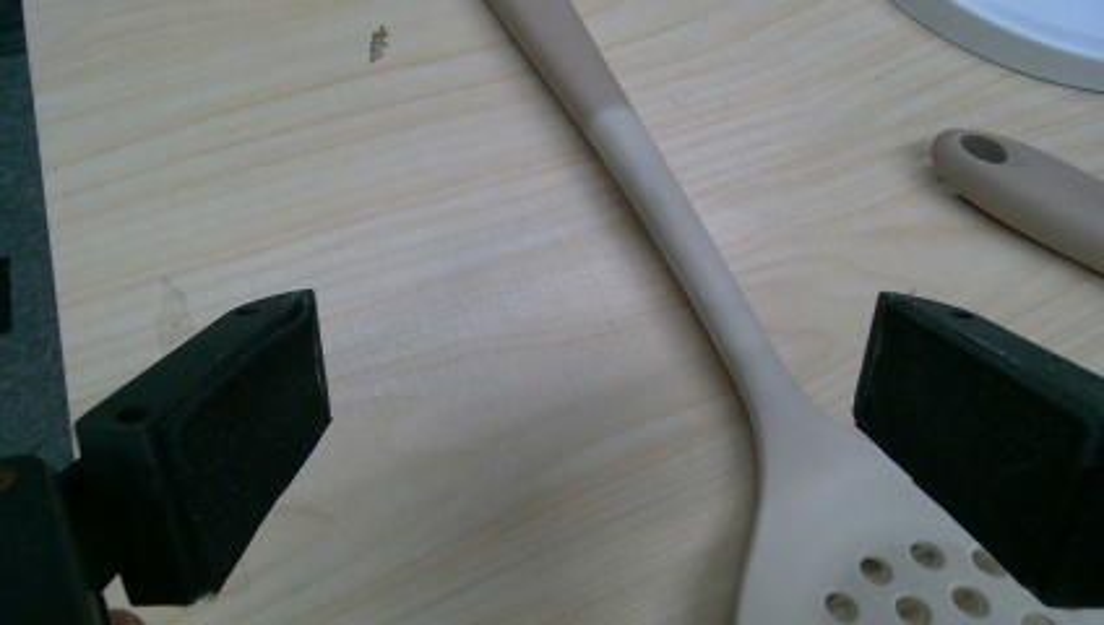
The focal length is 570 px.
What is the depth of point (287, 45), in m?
0.190
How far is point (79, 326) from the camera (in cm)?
15.5
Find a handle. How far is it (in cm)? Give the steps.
Location: (1016, 183)
Opposite edges: (1008, 225), (1045, 154)
Size in pixels = sqrt((1045 - 1008)^2 + (225 - 154)^2) = 80 px
Actual size: about 2.2 cm
Depth = focal length * actual size / size in pixels = 570 * 2.2 / 80 = 15.7 cm
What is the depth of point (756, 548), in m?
0.132
